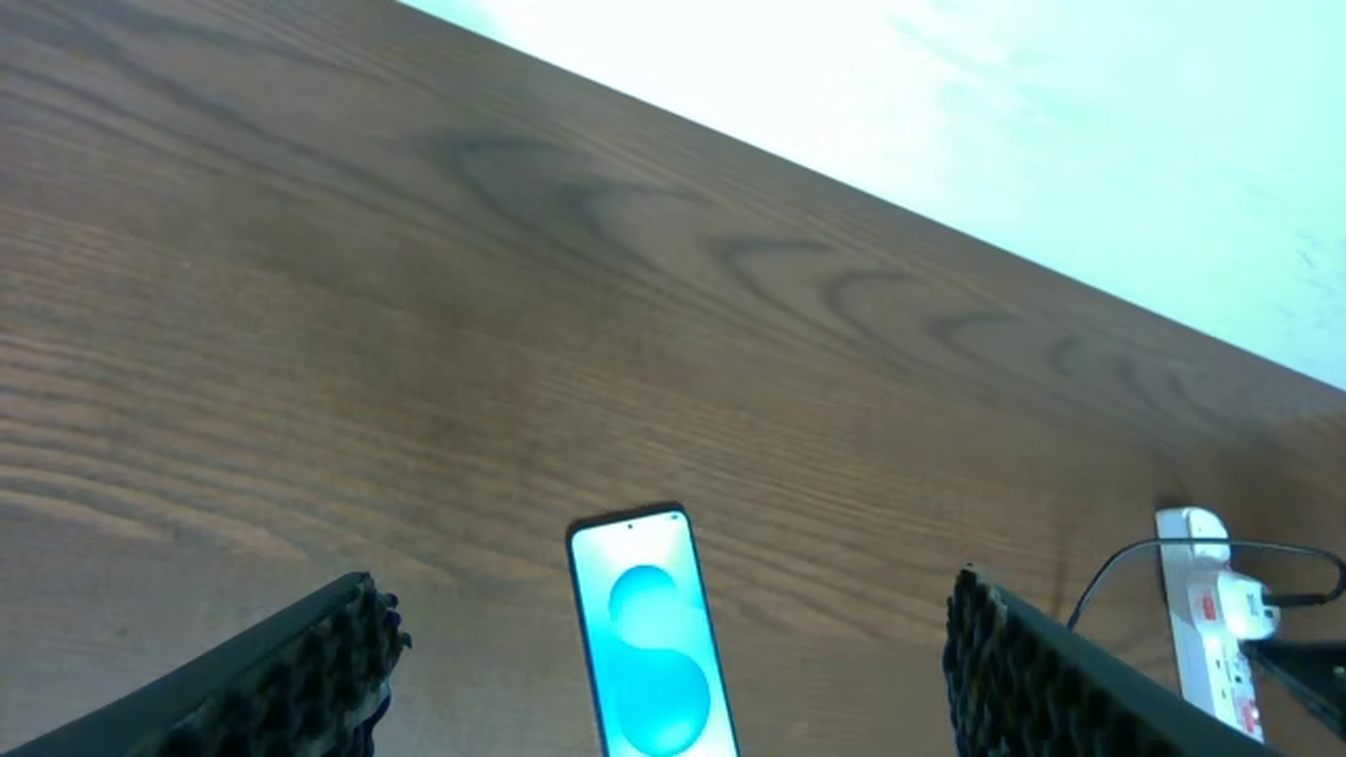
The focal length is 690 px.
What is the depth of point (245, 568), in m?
0.322
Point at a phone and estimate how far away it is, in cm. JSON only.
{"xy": [661, 697], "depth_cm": 37.4}
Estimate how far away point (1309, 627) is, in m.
0.640
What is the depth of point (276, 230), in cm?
37.3
